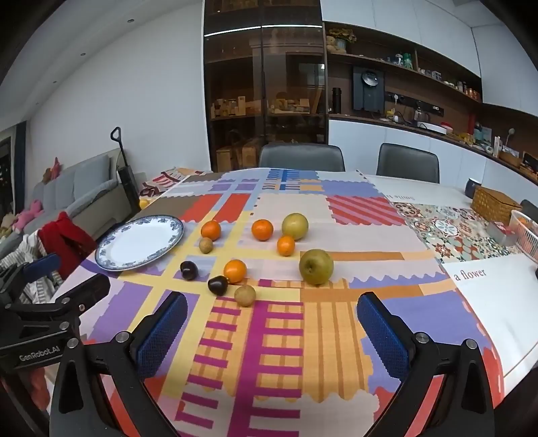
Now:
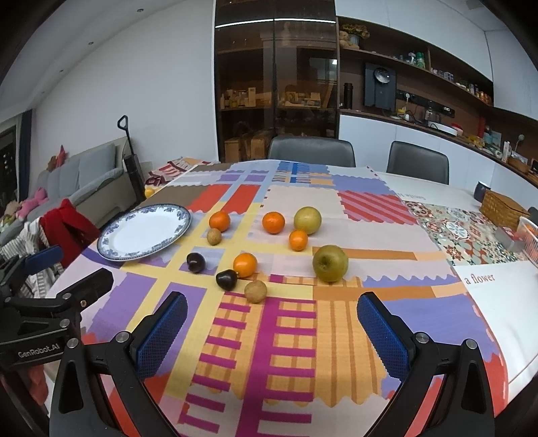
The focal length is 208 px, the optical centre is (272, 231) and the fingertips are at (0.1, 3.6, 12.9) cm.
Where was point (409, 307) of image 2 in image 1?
[397, 306]
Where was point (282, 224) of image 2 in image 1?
[271, 231]
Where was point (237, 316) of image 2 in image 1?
[229, 319]
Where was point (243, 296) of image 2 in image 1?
[234, 300]
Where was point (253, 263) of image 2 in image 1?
[242, 269]
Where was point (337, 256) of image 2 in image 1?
[321, 260]
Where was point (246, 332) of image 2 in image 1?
[237, 333]
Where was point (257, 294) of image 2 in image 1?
[246, 298]
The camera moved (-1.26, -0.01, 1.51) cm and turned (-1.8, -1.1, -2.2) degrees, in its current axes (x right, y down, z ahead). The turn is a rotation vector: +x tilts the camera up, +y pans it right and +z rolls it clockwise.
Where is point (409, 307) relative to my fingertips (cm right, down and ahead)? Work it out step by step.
In image 1: (397, 306)
Lens distortion: too large to triangulate
Depth by eye ≈ 22.2 cm
Right of the camera ≈ 18.5 cm
Down from the camera ≈ 10.2 cm
From the fingertips = (right, down, depth) - fingertips = (18.5, 10.2, 22.2) - (0.1, 3.6, 12.9) = (18.4, 6.6, 9.3) cm
Between the fingers? no
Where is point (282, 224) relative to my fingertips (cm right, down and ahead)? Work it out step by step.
In image 1: (271, 231)
Lens distortion: small
Without the rotation = (271, 231) rotated by (1.8, 1.1, 2.2) degrees = (275, 225)
Shift in x = 275 - 282 = -7 px, too small to triangulate
Depth by eye ≈ 36.4 cm
Right of the camera ≈ 1.9 cm
Down from the camera ≈ -1.3 cm
From the fingertips = (right, down, depth) - fingertips = (1.9, -1.3, 36.4) - (0.1, 3.6, 12.9) = (1.8, -4.9, 23.5) cm
Between the fingers? no
